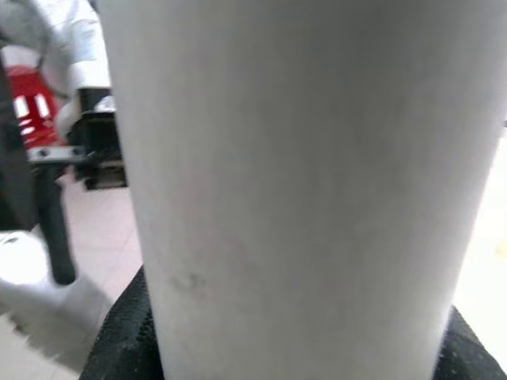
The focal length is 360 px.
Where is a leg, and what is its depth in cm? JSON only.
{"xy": [306, 160], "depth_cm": 4.2}
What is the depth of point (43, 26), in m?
0.260
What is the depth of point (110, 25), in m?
0.046
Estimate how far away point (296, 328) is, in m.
0.052
